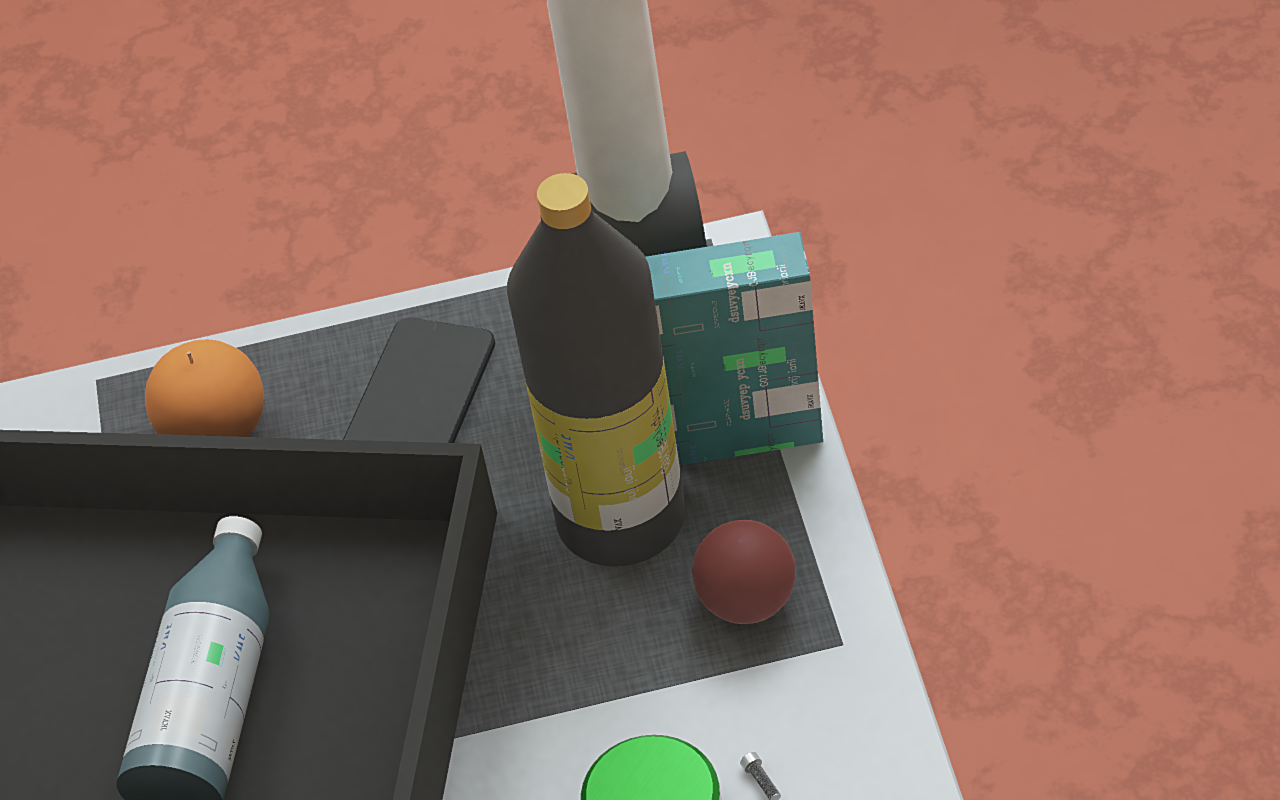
1. Which would the camera see as farther away: the phone located at (422, 383) or the bottle located at (596, 381)?
The phone
2. Estimate the camera's range to the box located at (738, 347). [cm]
Approximately 173 cm
3. So how far away from us is the point at (526, 22) in this picture in cm?
Approximately 317 cm
4. Would you say the point at (436, 13) lies more than 100 cm from where the camera is?
Yep
5. Can you tell me which is farther away, the point at (122, 791) or the point at (377, 103)?
The point at (377, 103)
